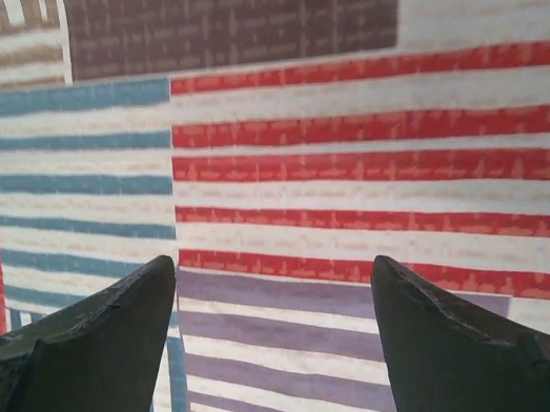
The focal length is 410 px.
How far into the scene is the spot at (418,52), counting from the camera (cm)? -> Around 17.4 centimetres
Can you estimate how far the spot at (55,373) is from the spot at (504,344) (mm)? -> Around 78 millimetres
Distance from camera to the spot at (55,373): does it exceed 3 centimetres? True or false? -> True
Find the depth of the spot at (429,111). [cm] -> Around 17.6 centimetres
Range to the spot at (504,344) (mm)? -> Around 72 millimetres
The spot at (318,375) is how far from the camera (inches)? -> Around 8.4 inches
